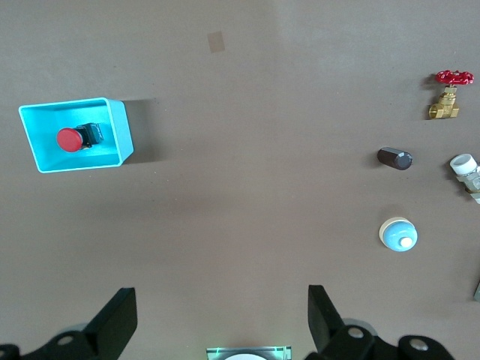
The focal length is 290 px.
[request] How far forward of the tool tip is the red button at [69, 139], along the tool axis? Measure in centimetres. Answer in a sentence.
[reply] Along the gripper's pointing direction, the red button at [69, 139] lies ahead of the fingertips by 29.4 centimetres.
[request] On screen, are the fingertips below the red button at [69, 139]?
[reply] Yes.
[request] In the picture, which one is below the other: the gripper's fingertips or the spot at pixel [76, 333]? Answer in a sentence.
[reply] In the picture, the spot at pixel [76, 333] is below the gripper's fingertips.
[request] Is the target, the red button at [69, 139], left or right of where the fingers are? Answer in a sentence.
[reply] Relative to my fingers, the red button at [69, 139] is on my left.
